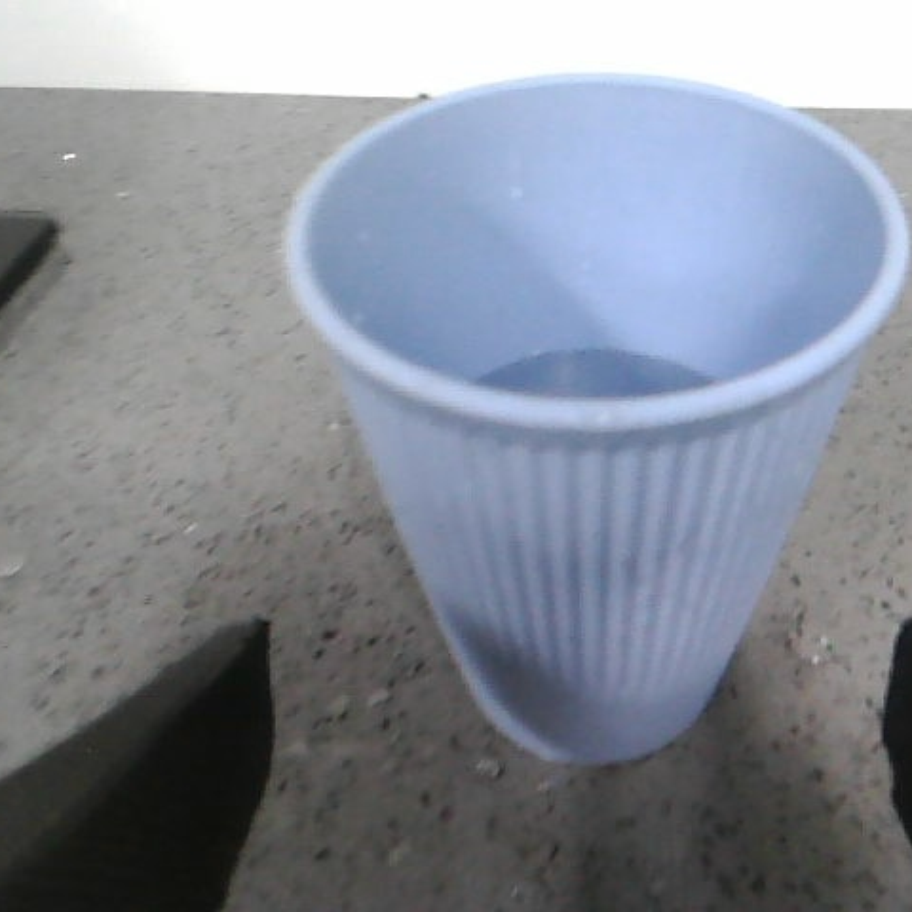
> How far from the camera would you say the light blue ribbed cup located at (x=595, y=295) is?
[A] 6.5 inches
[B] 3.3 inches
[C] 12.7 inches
A
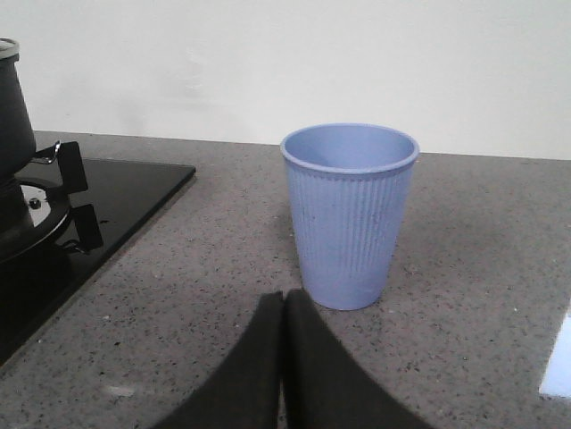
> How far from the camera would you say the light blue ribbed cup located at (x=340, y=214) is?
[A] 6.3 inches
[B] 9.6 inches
B
